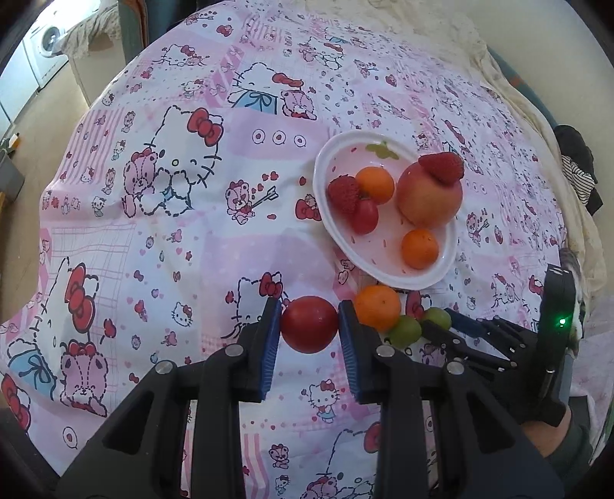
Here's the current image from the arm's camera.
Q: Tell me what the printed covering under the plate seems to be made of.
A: Fabric, probably cotton
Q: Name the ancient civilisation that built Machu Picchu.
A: The Inca
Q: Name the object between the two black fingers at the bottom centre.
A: It is a round, shiny red item that looks like a tomato.
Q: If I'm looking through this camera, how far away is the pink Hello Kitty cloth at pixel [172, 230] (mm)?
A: 169 millimetres.
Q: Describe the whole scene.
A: A pink and white cloth printed with cartoon cats covers a large surface, with a plate of red and orange fruit resting on it. More round items in orange and green sit just below the plate, while black gripper fingers reach in from the bottom around a red ball-like item. Another black gripper is at the right with a person's hand near it, and a white front-loading appliance is partly visible at the top left.
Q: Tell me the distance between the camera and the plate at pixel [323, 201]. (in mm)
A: 217 millimetres.
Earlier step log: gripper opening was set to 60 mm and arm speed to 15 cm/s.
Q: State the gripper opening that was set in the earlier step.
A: 60 mm
